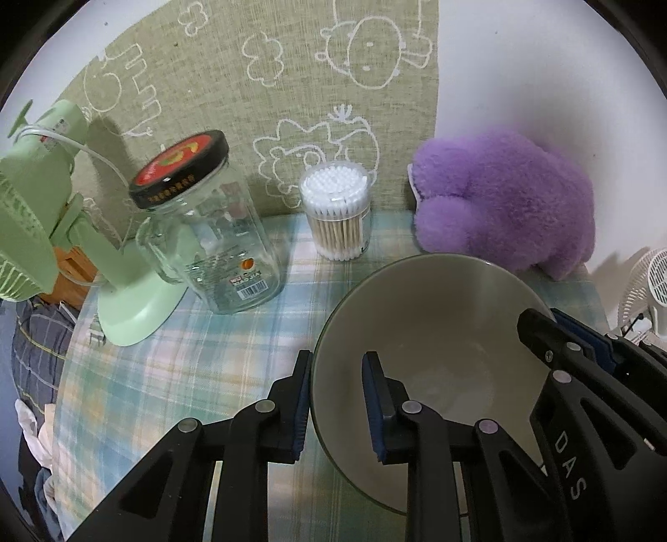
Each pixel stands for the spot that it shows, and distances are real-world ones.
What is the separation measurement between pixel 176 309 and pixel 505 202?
31.8 centimetres

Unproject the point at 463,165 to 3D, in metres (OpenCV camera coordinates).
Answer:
(0.105, -0.103, 0.174)

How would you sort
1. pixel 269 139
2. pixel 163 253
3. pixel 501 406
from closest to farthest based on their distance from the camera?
pixel 501 406, pixel 163 253, pixel 269 139

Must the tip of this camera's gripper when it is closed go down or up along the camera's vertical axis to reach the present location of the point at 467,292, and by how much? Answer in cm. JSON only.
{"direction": "up", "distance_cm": 3.4}

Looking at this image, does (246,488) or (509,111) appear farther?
(509,111)

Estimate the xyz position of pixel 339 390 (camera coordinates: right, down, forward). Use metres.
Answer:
(0.002, 0.044, 0.108)

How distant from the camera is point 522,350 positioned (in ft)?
0.36

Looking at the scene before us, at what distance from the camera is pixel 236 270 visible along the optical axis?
6.70 inches

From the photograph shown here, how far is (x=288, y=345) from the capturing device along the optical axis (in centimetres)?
19.6

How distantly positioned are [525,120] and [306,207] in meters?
0.23

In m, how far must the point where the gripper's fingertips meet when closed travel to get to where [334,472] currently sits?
0.09

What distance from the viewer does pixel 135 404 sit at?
0.568ft

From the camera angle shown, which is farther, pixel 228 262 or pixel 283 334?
pixel 283 334

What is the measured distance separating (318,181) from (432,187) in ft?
0.31

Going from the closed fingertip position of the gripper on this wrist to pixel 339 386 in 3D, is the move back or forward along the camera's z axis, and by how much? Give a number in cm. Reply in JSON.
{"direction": "back", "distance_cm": 2.2}

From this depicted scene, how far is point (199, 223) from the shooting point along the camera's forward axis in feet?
0.45

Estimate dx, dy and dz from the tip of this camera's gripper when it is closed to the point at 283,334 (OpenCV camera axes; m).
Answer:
(-0.042, 0.001, 0.071)

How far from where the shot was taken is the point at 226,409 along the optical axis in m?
0.17

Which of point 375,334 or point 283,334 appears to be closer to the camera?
point 375,334

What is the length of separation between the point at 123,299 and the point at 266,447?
27.5 cm

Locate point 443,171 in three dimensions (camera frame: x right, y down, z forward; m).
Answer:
(0.088, -0.098, 0.181)

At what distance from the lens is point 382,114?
186 mm

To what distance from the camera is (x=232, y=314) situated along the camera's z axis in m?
0.22

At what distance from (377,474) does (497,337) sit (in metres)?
0.10

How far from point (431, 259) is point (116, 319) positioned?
1.027ft

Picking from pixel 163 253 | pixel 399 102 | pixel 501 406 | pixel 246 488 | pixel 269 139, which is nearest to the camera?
pixel 246 488

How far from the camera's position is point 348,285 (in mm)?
221
